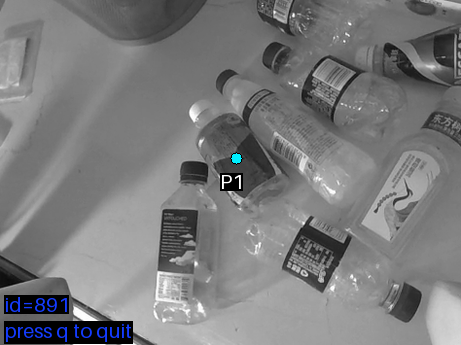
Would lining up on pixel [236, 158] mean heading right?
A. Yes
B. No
B. No
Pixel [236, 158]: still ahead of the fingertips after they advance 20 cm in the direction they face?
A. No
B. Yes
B. Yes
